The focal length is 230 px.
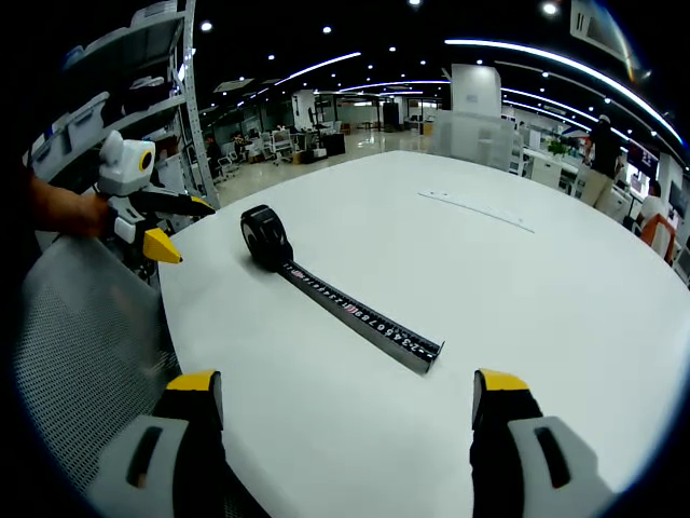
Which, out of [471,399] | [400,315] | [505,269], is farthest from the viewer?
[505,269]

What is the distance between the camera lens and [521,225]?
1.275ft

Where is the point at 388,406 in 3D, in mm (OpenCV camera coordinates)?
(33, 116, 164)

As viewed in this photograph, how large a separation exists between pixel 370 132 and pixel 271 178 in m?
3.352

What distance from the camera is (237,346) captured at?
220mm

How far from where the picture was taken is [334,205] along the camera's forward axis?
0.504 metres

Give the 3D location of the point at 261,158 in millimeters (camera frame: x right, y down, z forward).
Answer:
(-2150, -2677, 4859)

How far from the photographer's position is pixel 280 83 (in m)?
4.606

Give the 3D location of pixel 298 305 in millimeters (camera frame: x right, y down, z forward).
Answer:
(-61, 46, 266)

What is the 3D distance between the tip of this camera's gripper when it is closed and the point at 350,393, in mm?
70

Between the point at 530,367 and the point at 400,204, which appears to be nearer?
the point at 530,367

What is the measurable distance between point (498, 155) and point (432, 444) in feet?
3.892

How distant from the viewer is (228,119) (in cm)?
464.4

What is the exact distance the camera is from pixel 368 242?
1.199 feet

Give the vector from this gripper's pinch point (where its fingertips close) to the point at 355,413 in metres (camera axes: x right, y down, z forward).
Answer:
(0.001, 0.059, 0.035)

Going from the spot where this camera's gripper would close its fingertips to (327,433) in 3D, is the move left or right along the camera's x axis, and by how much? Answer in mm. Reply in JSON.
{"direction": "left", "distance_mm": 22}

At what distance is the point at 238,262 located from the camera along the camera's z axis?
35.1 centimetres

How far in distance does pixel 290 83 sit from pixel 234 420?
23.152ft

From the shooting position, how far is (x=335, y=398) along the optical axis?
0.173 metres

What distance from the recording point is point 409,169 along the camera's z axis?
2.406 ft

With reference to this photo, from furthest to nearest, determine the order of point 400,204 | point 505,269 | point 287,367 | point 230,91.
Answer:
point 230,91
point 400,204
point 505,269
point 287,367

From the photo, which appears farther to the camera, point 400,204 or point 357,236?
point 400,204

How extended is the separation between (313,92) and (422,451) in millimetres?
6978

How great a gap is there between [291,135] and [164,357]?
5.374m

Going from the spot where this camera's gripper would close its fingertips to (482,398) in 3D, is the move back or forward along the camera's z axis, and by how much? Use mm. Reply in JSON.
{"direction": "back", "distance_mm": 48}

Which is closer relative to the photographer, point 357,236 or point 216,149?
point 357,236

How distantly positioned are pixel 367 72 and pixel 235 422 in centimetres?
720.8
